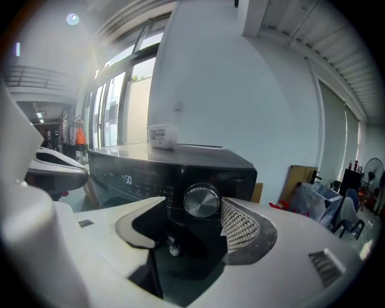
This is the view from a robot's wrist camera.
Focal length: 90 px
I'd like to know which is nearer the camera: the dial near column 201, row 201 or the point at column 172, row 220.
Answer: The dial near column 201, row 201 is nearer.
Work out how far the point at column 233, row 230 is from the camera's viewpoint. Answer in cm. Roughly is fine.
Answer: Close to 7 centimeters.
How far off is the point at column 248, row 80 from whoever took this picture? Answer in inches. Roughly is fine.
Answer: About 27 inches.
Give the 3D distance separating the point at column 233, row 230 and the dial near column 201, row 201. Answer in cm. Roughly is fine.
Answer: ~8 centimeters
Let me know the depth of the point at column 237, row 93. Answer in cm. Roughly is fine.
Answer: Approximately 75 centimeters.
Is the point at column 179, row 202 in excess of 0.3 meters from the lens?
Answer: no
